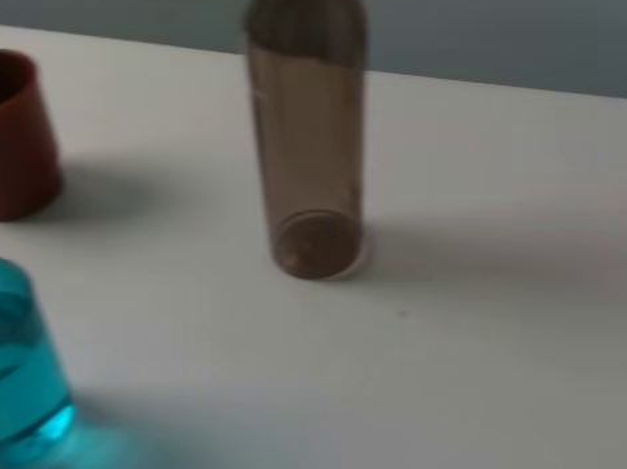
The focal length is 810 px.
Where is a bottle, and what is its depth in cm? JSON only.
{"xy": [306, 27], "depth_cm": 39.5}
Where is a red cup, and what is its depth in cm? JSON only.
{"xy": [12, 158], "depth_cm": 53.8}
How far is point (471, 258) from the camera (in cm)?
53.0
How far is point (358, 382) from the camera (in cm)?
46.4
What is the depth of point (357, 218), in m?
0.507
